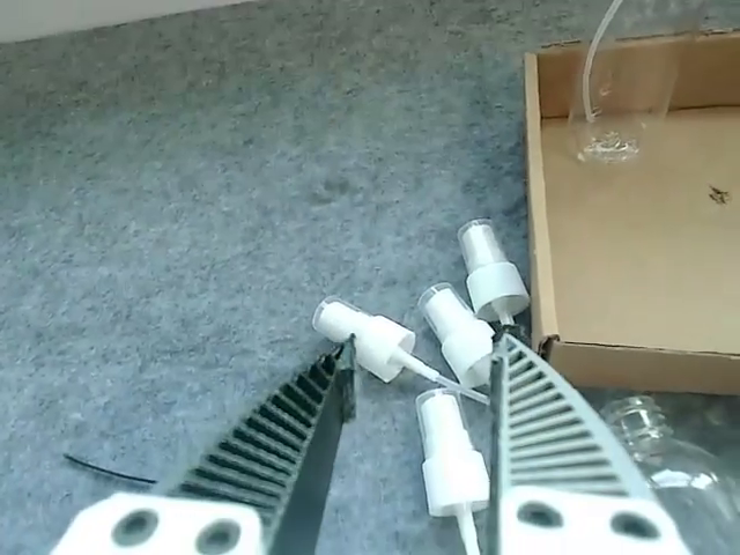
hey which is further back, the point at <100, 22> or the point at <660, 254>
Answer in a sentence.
In this photo, of the point at <100, 22> and the point at <660, 254>, the more distant one is the point at <100, 22>.
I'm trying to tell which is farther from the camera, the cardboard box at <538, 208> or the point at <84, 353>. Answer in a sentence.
In terms of distance to the camera, between the cardboard box at <538, 208> and the point at <84, 353> the larger belongs to the point at <84, 353>.
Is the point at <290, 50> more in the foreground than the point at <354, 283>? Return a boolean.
False
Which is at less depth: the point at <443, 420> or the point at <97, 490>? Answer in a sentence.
In the comparison between the point at <443, 420> and the point at <97, 490>, the closer to the camera is the point at <443, 420>.
